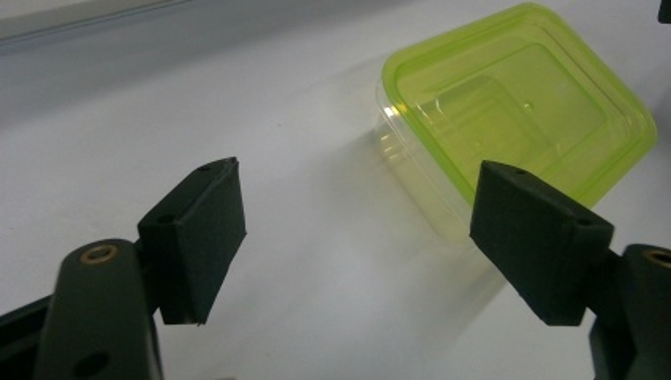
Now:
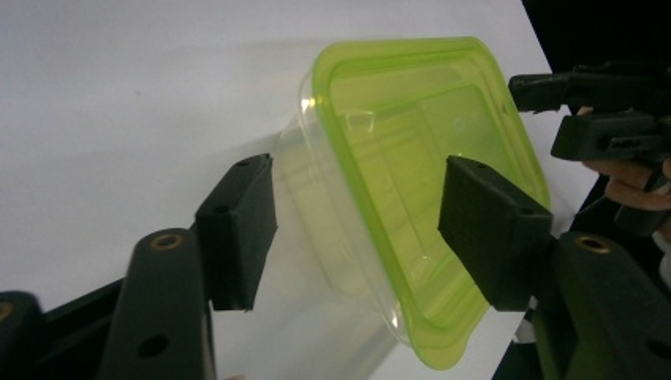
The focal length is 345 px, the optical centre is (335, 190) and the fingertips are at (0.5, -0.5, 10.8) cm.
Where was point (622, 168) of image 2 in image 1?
out of view
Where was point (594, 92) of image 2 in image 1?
out of view
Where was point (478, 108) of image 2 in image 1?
[548, 63]
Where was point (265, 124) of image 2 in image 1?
[362, 125]
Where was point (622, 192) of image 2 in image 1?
out of view
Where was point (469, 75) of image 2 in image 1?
[532, 35]
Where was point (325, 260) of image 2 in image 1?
[428, 215]
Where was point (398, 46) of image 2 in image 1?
[449, 37]
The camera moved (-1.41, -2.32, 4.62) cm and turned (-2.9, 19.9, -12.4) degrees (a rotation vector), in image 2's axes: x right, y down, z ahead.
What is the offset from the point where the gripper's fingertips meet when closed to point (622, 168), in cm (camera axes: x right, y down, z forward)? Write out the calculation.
Same point in image 1: out of view, so can't triangulate
Depth ≈ 21.3 cm
Right of the camera ≈ 18.0 cm
Down from the camera ≈ -1.4 cm
From the fingertips = (right, down, depth) - fingertips = (18.0, -1.4, 21.3) - (0.5, -0.5, 10.8) = (17.5, -0.9, 10.5) cm
Would closing now pinch that exact spot? no
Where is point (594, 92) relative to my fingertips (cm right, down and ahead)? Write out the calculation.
Same point in image 1: out of view, so can't triangulate
Depth ≈ 21.8 cm
Right of the camera ≈ 16.6 cm
Down from the camera ≈ -6.3 cm
From the fingertips = (right, down, depth) - fingertips = (16.6, -6.3, 21.8) - (0.5, -0.5, 10.8) = (16.1, -5.8, 11.0) cm
Would closing now pinch that exact spot? no
